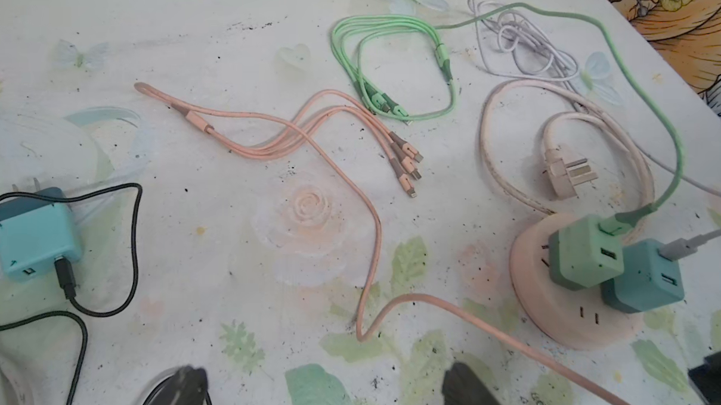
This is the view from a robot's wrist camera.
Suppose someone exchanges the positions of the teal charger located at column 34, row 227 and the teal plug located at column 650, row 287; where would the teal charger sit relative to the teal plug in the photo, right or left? right
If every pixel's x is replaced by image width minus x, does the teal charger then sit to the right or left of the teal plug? right
